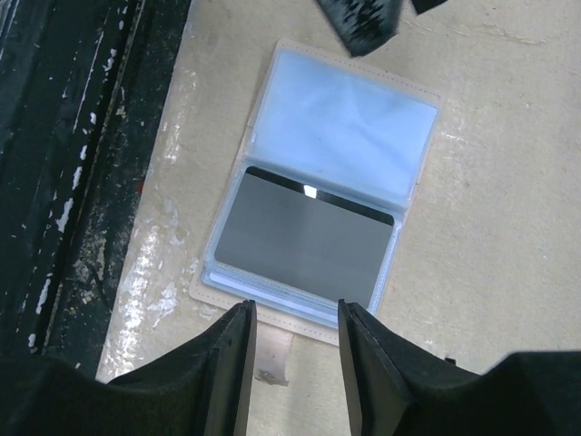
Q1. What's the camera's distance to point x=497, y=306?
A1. That's 22.5 cm.

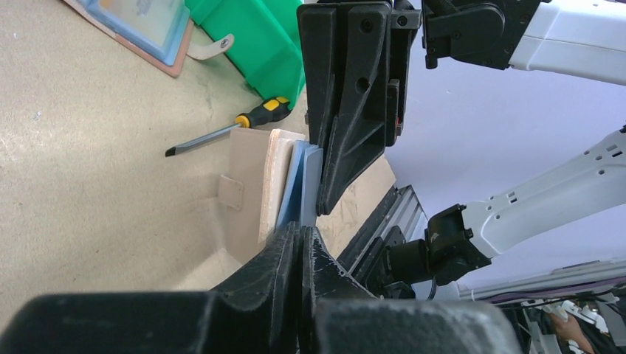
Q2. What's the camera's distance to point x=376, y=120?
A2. That's 22.2 cm.

